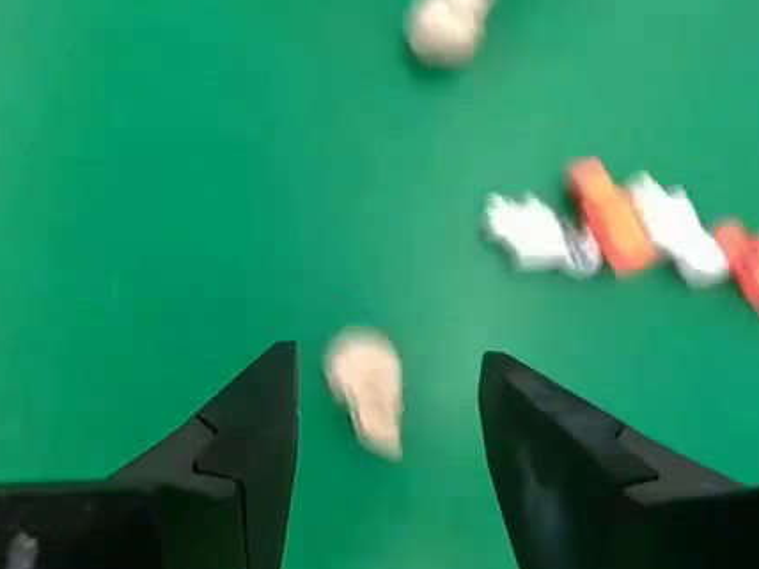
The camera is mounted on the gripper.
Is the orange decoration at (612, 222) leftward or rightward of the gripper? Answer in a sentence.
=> The lateral correction needed for the orange decoration at (612, 222) is to the right.
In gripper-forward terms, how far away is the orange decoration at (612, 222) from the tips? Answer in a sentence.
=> Along the tool axis, the orange decoration at (612, 222) sits beyond the tool tip by 10.0 cm.
